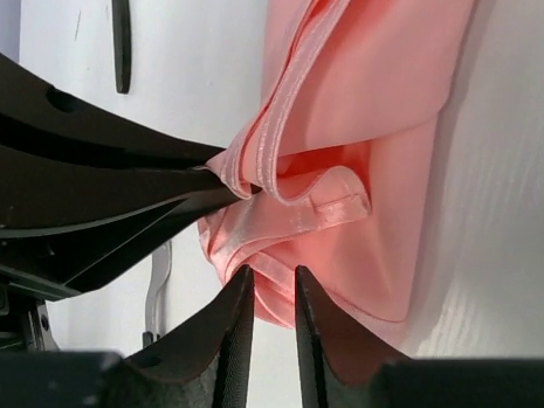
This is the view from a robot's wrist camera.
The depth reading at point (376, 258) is 17 centimeters.
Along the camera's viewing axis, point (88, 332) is 41 centimeters out.
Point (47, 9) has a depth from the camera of 47 centimeters.
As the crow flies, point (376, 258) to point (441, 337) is 4 centimeters.
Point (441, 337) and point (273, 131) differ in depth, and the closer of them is point (273, 131).
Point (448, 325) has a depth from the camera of 16 centimeters.
